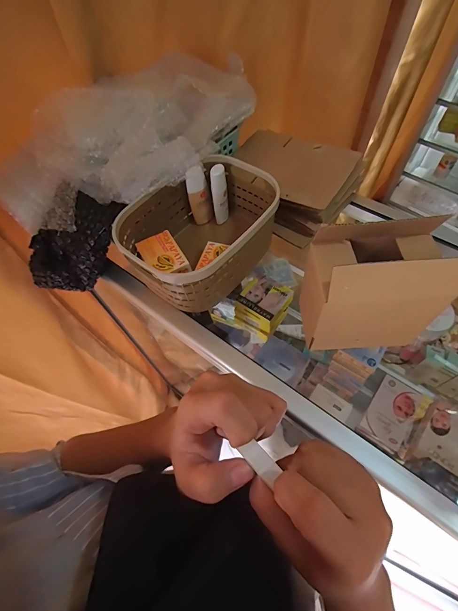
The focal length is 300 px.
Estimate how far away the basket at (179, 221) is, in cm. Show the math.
Opposite edges: (261, 170), (145, 286)
Physical size ≈ 24.4 cm
Apparent size = √((261 - 145)² + (286 - 170)²) = 164 px
Distance from the camera = focal length × physical size / apparent size = 300 × 24.4 / 164 = 44.6 cm
